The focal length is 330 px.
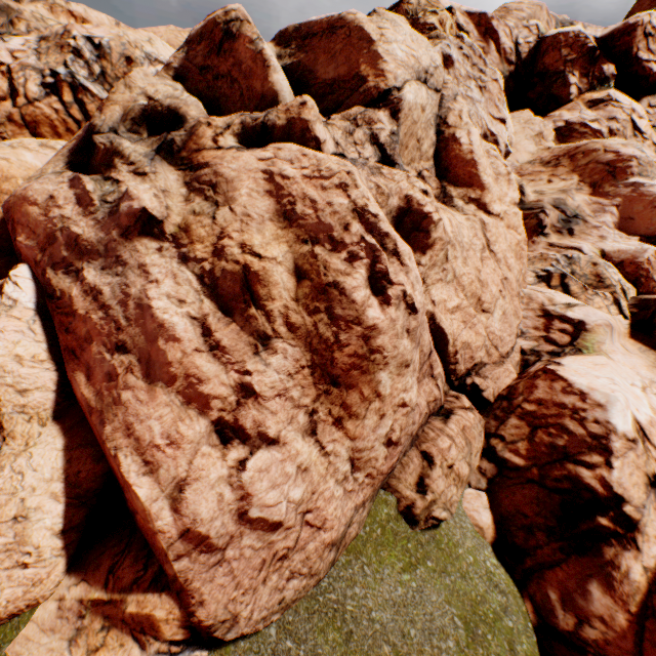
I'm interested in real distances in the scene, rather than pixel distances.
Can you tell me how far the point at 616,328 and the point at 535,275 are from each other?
2848 mm

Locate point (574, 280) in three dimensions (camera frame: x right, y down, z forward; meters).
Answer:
(8.33, -1.61, 11.09)

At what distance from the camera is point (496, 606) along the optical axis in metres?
5.57

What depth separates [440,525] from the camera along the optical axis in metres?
6.09

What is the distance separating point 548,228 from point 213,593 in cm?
1618

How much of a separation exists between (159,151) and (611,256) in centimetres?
1555

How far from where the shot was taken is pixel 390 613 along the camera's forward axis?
5.17 metres

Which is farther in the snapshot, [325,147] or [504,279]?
[504,279]

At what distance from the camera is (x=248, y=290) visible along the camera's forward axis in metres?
5.08

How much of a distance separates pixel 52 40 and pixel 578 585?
7128cm

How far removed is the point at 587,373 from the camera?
760cm

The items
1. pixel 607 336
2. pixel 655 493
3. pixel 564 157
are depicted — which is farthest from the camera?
pixel 564 157

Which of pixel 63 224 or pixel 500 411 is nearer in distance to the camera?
pixel 63 224

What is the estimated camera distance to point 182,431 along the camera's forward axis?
4695 mm

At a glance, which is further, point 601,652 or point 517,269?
point 517,269

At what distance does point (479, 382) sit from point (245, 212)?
652 centimetres

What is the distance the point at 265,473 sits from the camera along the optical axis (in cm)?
464

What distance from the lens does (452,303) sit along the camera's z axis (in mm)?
7723

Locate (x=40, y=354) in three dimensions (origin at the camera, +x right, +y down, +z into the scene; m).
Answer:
(-4.87, 0.44, 5.55)

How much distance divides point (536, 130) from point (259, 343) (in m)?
21.6

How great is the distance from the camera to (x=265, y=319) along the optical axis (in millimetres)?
5055

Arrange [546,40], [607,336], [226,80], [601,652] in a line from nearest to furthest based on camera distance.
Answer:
[601,652] → [226,80] → [607,336] → [546,40]

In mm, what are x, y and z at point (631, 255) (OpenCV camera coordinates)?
(11502, -2735, 12414)
